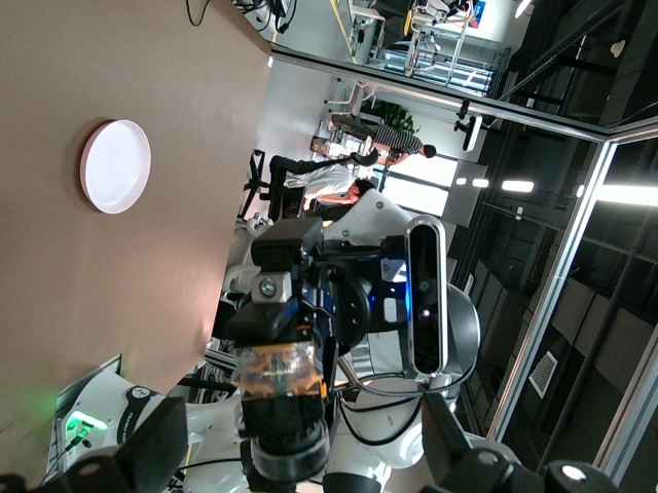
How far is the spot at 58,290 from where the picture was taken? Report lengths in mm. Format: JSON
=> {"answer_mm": 751}
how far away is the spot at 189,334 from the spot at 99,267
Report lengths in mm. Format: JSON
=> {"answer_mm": 654}
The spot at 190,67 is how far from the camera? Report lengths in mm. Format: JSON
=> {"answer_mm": 975}
